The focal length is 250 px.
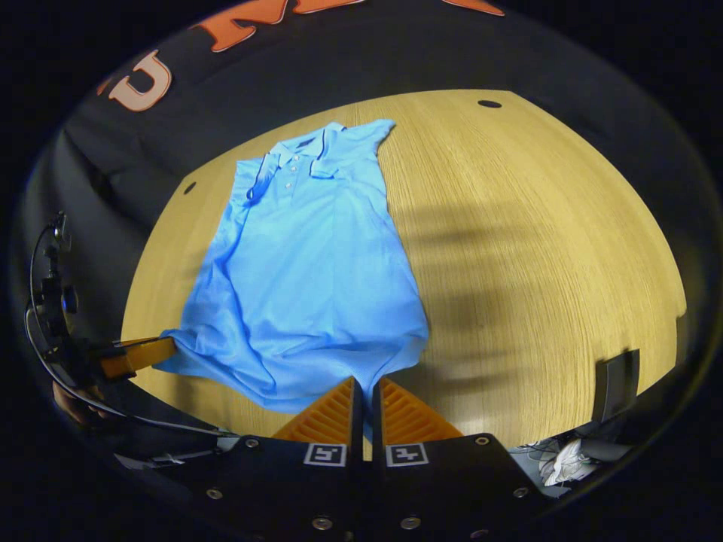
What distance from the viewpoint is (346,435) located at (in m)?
0.08

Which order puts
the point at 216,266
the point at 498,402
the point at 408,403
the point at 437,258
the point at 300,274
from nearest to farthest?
the point at 408,403, the point at 498,402, the point at 437,258, the point at 300,274, the point at 216,266

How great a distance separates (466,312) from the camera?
0.18m

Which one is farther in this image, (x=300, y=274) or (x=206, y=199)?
(x=206, y=199)

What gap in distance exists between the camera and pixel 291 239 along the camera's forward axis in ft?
0.91

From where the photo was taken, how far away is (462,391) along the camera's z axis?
15.5 cm

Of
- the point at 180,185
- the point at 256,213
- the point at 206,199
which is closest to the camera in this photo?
the point at 256,213

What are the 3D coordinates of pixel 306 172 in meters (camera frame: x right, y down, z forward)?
(-0.086, -0.177, 0.344)

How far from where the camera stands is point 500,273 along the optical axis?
0.624 ft

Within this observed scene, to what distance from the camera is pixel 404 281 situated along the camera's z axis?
0.21 meters

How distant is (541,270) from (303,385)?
0.24 meters

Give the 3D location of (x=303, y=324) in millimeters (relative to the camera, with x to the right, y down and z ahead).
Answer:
(-55, 58, 219)

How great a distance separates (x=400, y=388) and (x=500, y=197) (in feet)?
0.79

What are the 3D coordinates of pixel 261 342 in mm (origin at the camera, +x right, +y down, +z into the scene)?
(-99, 79, 215)

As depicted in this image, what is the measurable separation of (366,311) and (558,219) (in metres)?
0.23

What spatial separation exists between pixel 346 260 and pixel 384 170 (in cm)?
16.2

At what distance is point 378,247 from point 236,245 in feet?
0.67

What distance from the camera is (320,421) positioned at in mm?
88

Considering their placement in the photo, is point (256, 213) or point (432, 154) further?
point (256, 213)

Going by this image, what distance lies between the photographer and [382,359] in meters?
0.16

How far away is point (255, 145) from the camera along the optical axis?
509 mm

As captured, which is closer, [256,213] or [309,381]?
[309,381]

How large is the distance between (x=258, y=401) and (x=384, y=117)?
1.827 feet
